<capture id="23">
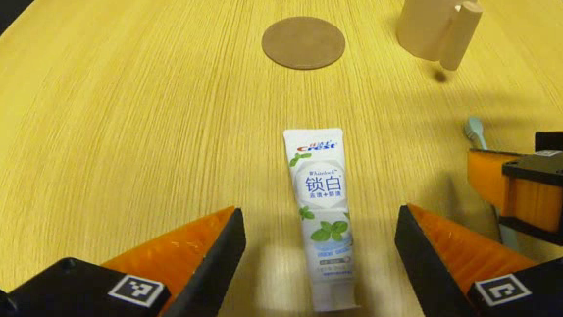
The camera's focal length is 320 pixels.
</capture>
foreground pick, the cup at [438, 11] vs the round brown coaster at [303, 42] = The cup.
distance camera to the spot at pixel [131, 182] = 23.5 cm.
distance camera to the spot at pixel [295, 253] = 21.0 cm.
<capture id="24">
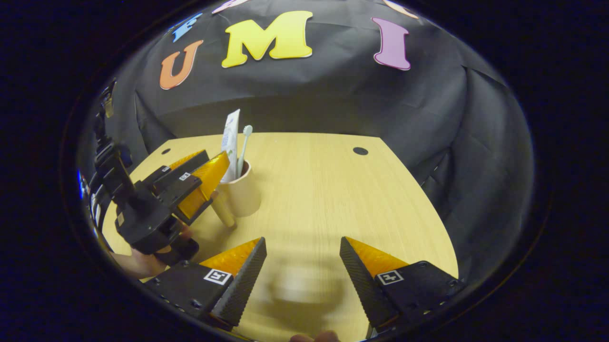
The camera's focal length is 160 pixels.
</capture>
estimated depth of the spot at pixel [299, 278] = 16.6 cm.
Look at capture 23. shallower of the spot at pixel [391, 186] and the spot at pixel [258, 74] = The spot at pixel [391, 186].
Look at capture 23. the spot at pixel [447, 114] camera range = 25.9 cm.
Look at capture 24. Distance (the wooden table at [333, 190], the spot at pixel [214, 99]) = 61.5 cm.
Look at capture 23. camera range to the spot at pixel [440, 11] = 23.4 cm.
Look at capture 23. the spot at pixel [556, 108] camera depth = 26.1 cm.
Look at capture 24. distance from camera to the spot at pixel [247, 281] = 7.8 cm.
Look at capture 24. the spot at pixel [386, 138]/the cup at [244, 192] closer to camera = The cup at [244, 192].
